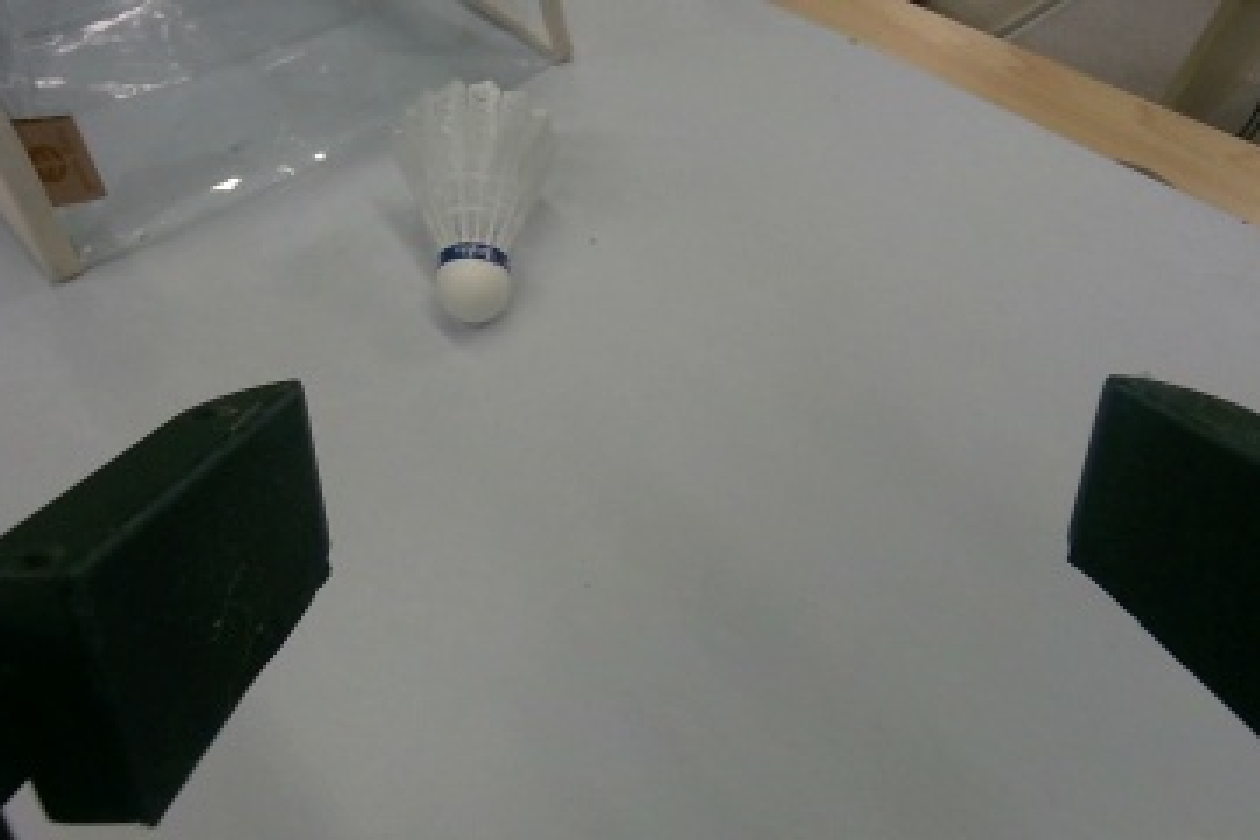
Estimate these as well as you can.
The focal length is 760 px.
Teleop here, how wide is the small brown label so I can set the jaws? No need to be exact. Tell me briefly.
The true width of the small brown label is 2 cm.
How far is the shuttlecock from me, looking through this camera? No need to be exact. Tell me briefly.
The shuttlecock has a depth from the camera of 27 cm.
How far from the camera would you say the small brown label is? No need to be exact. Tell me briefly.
The camera is separated from the small brown label by 27 cm.
